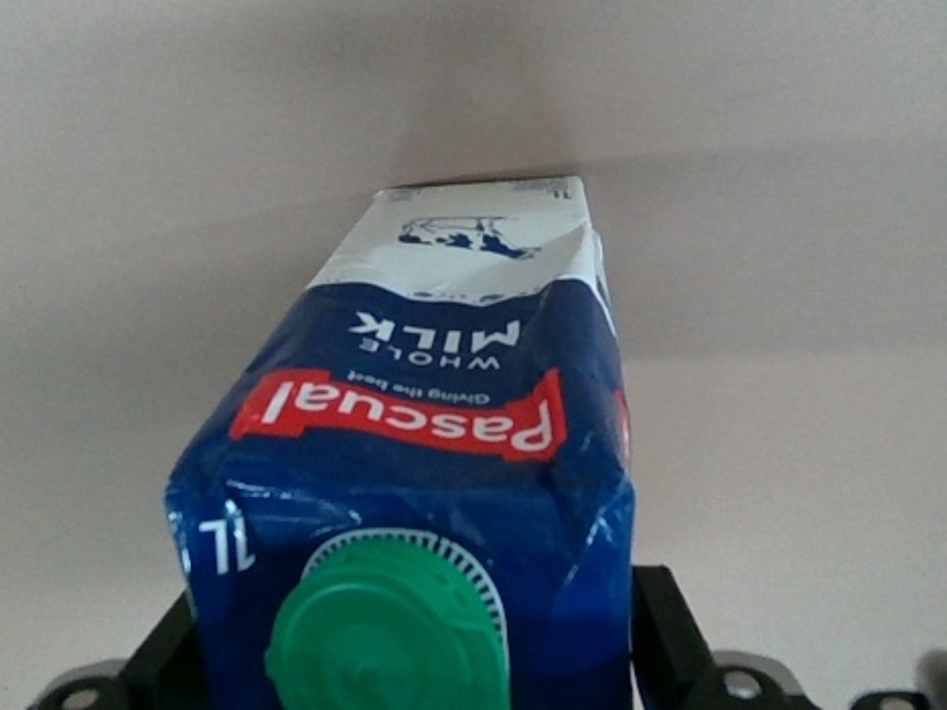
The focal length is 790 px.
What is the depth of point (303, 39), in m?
0.262
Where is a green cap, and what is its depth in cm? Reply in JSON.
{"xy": [388, 662], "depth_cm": 10.0}
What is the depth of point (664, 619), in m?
0.129
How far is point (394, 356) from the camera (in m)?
0.132
